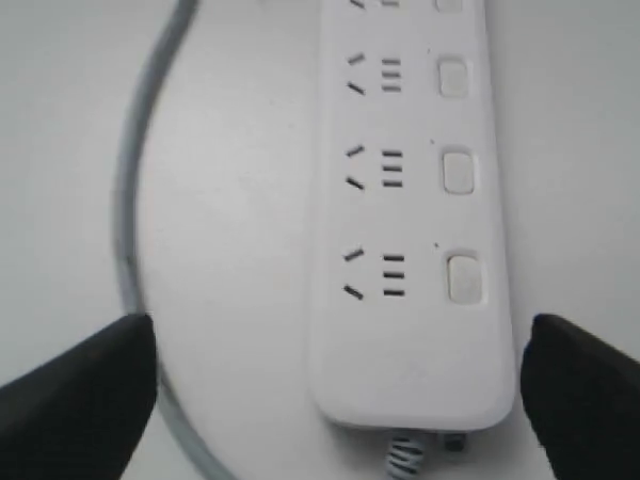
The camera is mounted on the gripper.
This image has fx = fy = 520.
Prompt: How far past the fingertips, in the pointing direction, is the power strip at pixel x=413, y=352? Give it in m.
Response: The power strip at pixel x=413, y=352 is 0.055 m ahead.

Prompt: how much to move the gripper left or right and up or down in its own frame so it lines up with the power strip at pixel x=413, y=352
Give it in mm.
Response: To center the power strip at pixel x=413, y=352 on the tool axis, the gripper moves 24 mm right and 31 mm down.

